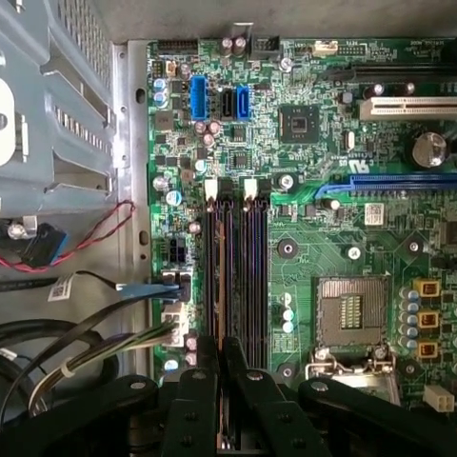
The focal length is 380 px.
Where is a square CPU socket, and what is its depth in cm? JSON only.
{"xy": [350, 304], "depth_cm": 22.2}
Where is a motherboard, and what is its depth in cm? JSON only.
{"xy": [321, 185], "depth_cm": 21.8}
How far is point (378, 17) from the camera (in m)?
0.194
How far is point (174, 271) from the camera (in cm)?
21.5
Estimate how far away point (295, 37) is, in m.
0.211
